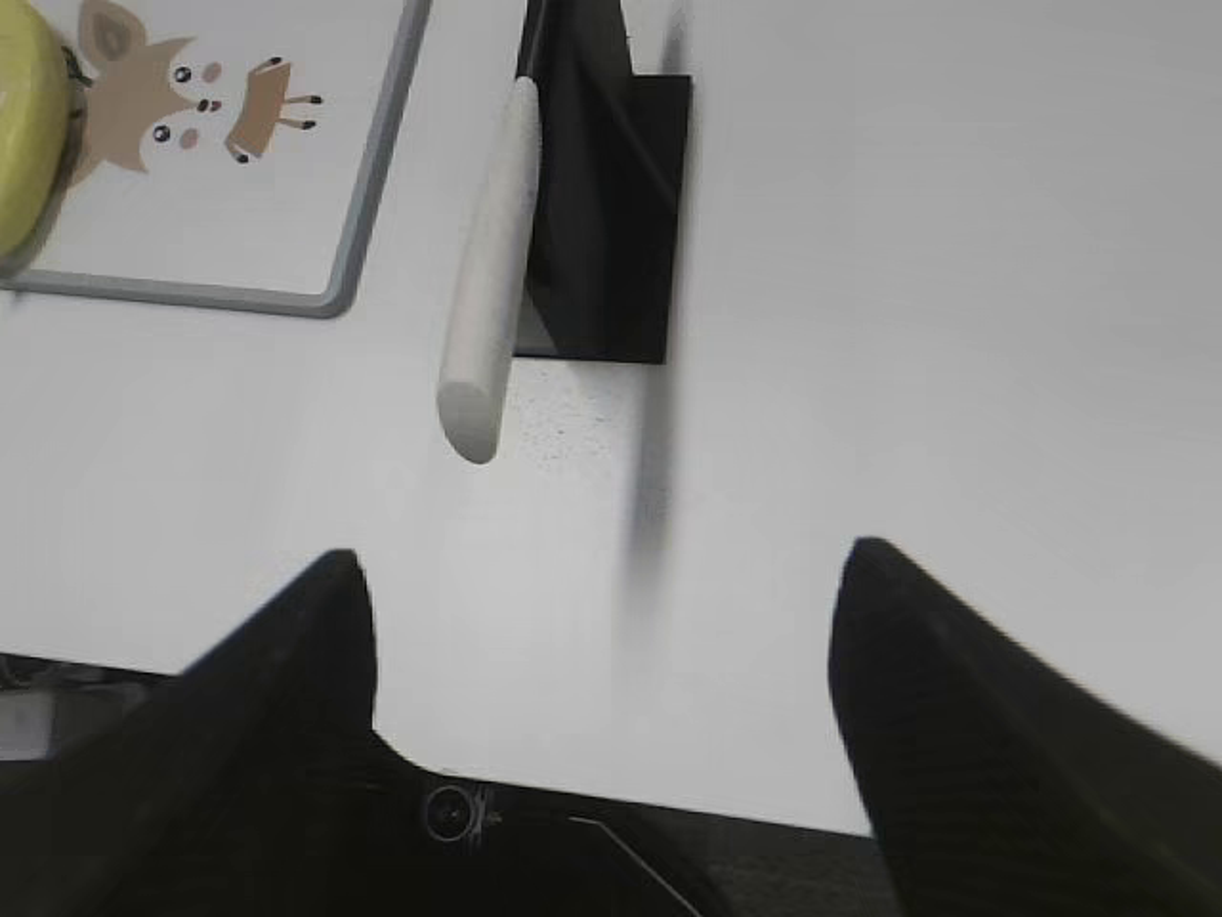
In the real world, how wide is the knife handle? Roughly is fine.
0.02 meters
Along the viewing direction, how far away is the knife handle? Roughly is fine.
0.29 meters
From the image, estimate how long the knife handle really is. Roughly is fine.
0.13 meters
